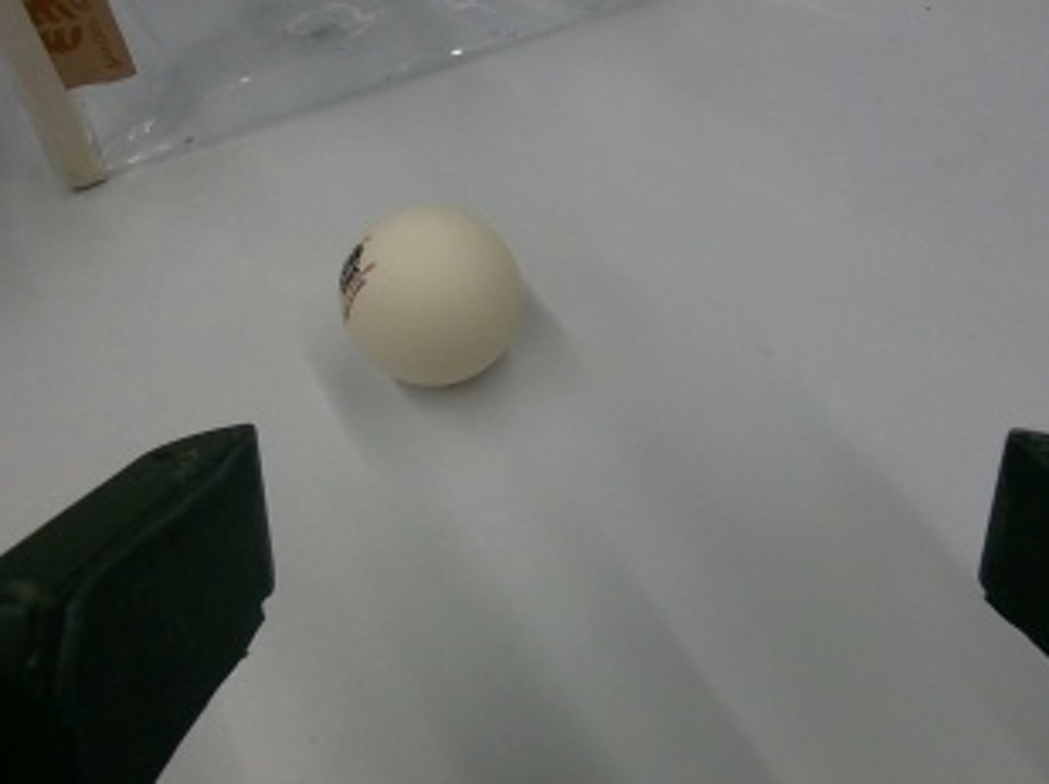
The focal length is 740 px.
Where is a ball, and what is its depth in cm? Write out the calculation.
Location: (429, 296)
Endpoints: (369, 231), (498, 361)
Apparent size = sqrt((498 - 369)^2 + (361 - 231)^2) = 183 px
Real size ≈ 3.8 cm
Distance = focal length * real size / apparent size = 740 * 3.8 / 183 = 15.4 cm
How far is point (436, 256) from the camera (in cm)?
14.8
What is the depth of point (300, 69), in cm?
24.1
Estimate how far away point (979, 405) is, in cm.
17.5
